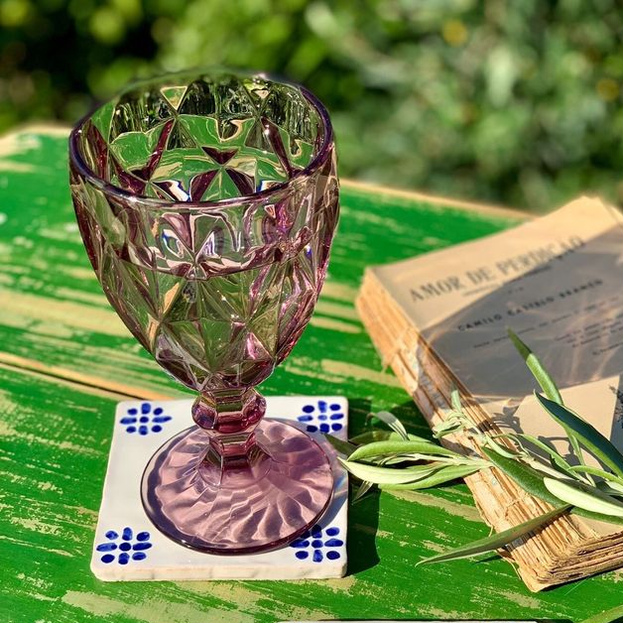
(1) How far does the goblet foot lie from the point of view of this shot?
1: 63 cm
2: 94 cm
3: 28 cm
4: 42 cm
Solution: 1
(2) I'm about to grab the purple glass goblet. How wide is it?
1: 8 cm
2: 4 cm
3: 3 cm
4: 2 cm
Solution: 1
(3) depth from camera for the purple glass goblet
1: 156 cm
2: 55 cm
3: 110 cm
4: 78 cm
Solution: 2
